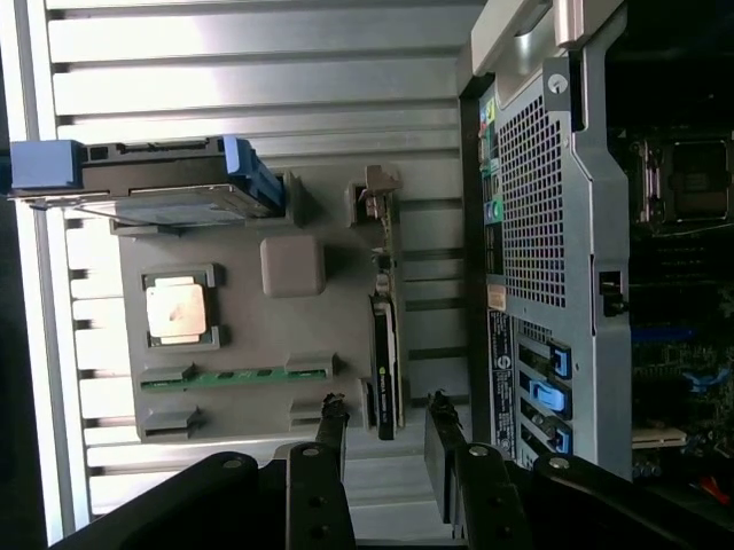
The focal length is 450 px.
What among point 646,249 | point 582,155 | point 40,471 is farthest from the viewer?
point 40,471

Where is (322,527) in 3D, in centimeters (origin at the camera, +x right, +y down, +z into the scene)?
(-0.7, 4.2, 7.6)

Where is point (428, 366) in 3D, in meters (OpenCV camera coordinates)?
(0.050, 0.069, 0.364)

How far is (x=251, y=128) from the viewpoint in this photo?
352 mm

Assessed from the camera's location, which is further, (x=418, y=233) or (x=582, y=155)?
(x=418, y=233)

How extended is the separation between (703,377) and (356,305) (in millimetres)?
274

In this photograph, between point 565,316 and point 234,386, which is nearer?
point 565,316

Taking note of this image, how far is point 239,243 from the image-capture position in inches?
13.70

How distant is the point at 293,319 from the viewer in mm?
354

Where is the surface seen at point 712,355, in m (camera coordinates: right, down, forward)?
(0.274, 0.060, 0.352)

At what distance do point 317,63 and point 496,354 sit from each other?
0.871 feet

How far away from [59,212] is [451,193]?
30.9 cm

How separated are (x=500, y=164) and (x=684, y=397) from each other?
24.0cm

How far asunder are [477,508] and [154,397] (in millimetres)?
330

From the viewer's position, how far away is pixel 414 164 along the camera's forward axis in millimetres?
357

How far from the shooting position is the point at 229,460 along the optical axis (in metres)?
0.099

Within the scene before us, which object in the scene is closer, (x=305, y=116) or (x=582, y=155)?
(x=582, y=155)

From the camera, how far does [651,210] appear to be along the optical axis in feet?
1.116

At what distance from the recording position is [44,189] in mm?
194

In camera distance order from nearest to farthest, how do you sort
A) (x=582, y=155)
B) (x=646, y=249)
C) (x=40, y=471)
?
(x=582, y=155), (x=646, y=249), (x=40, y=471)

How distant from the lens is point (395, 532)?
0.367 m

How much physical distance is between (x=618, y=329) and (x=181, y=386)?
0.282 meters

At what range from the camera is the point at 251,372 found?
344 millimetres
